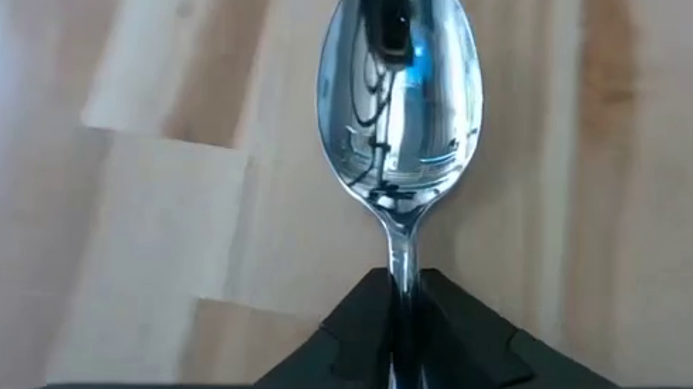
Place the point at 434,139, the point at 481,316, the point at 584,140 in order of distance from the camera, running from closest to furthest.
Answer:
the point at 481,316
the point at 434,139
the point at 584,140

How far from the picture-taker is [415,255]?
0.360 ft

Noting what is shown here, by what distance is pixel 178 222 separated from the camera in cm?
12.8

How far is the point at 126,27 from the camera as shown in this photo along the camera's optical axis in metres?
0.147

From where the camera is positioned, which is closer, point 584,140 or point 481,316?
point 481,316

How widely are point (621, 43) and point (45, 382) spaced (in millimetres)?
188

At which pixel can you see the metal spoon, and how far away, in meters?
(398, 98), 0.110 meters

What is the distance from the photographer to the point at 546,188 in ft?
0.412

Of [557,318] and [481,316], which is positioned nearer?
[481,316]

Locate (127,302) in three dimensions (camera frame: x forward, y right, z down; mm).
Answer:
(122, -58, 29)

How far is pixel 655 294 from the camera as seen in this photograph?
0.115 metres

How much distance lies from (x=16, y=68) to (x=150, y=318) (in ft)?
0.293

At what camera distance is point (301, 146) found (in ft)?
0.435

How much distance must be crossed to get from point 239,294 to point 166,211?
1.25 inches

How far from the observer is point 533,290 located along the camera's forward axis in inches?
4.63

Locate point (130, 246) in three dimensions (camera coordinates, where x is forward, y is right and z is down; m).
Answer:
(0.126, -0.059, 0.014)

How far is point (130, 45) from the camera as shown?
0.145 meters

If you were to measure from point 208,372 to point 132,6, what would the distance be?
114 mm
